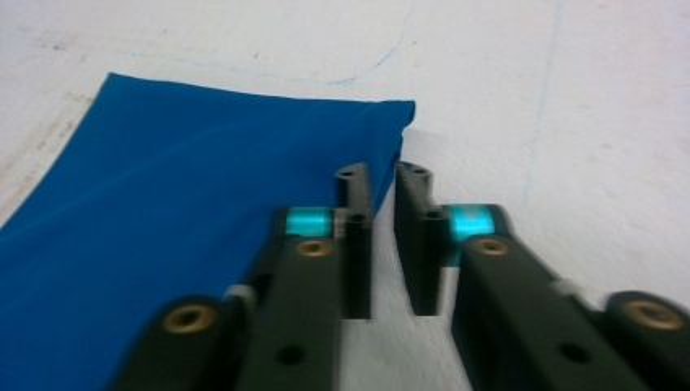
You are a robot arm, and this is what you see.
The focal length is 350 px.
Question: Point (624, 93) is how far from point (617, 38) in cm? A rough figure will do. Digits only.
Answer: 3

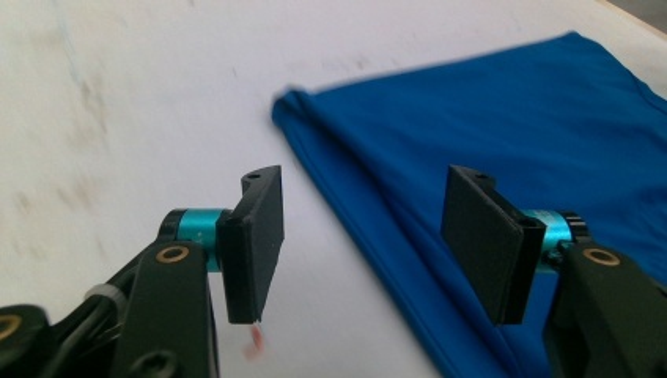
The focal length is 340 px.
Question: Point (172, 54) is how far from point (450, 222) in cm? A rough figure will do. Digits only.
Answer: 21

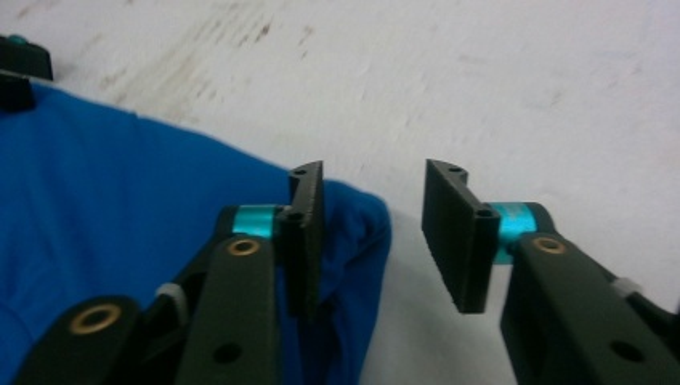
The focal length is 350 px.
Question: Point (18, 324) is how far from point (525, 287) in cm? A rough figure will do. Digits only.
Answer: 18

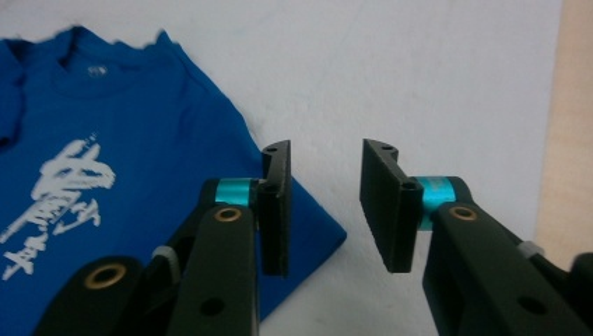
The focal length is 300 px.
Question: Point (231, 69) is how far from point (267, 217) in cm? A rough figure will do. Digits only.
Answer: 17

